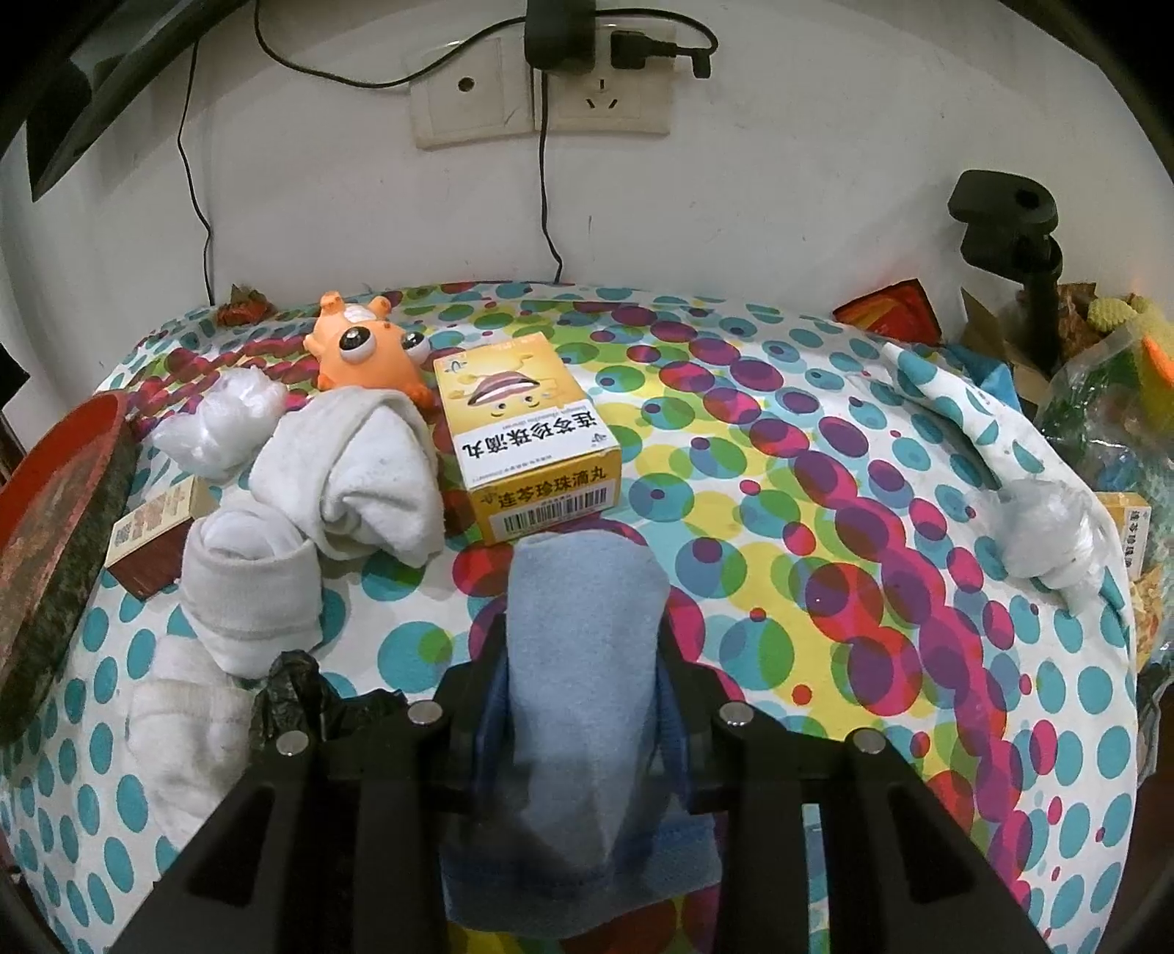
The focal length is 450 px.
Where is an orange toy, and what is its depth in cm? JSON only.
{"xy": [356, 346], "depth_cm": 17.0}
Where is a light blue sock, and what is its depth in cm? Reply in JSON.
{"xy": [580, 836], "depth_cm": 7.7}
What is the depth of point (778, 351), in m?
0.239
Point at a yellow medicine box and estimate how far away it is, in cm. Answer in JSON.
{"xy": [536, 448], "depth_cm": 14.2}
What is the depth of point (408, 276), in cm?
30.9
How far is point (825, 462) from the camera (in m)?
0.178
